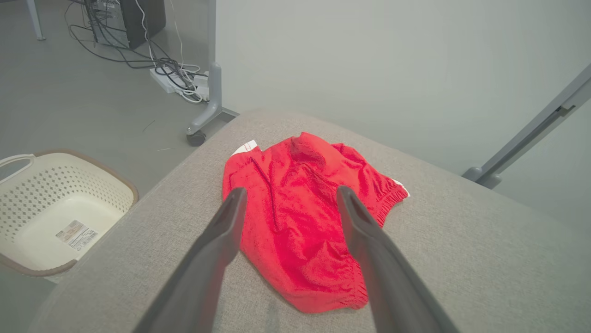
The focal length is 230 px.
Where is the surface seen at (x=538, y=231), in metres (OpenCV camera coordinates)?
(0.409, 0.116, 0.361)

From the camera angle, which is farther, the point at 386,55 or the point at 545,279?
the point at 386,55

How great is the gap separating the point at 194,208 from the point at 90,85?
1206 mm

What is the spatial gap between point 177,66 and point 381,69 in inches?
41.84

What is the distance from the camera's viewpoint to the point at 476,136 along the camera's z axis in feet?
2.206

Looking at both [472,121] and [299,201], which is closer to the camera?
[299,201]

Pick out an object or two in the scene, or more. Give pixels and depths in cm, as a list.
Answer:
- red garment (304, 218): 25.3 cm

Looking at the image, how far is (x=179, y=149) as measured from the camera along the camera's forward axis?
0.873 m

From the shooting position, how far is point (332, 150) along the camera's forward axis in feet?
0.947

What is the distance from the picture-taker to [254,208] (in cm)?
25.0

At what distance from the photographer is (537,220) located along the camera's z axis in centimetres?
38.7

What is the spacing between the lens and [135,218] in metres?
0.253

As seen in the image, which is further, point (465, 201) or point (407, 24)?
point (407, 24)

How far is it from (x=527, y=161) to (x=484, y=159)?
0.119 m

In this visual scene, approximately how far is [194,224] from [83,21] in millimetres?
1999

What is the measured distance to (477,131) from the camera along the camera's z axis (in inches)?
26.11

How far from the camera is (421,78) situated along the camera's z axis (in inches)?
24.80

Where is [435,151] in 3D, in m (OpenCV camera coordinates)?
(0.463, -0.035, 0.745)
